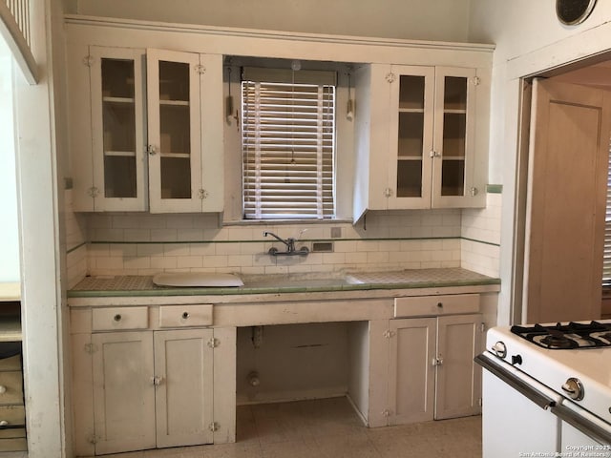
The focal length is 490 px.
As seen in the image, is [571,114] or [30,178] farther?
[571,114]

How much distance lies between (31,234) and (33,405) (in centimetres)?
90

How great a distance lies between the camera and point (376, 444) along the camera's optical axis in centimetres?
290

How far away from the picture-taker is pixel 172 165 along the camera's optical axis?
292 cm

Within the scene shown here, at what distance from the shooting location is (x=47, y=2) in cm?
243

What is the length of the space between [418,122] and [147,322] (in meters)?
2.06

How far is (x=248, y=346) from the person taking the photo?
133 inches

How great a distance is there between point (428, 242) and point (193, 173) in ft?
5.74

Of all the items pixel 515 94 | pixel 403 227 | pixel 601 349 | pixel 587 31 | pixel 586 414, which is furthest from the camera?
pixel 403 227

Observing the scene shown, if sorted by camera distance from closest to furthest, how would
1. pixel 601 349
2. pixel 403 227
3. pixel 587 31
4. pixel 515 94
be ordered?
pixel 601 349, pixel 587 31, pixel 515 94, pixel 403 227

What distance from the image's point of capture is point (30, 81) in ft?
7.89

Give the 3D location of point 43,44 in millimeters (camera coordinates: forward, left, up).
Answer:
(2428, 1288, 908)

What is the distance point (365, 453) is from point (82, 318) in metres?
1.74

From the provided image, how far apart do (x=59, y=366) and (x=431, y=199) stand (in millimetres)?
2398

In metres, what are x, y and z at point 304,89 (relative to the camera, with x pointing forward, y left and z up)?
(3.37, 0.01, 0.96)

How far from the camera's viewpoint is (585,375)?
1546 mm

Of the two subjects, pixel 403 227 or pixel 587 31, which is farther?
pixel 403 227

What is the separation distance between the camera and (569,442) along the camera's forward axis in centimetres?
159

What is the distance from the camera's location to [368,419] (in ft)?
10.0

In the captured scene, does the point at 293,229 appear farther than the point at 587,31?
Yes

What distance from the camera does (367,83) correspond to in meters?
3.18

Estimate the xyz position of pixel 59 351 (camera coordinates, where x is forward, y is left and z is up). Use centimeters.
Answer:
(257, 128, -64)

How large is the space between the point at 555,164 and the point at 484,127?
1.68 ft
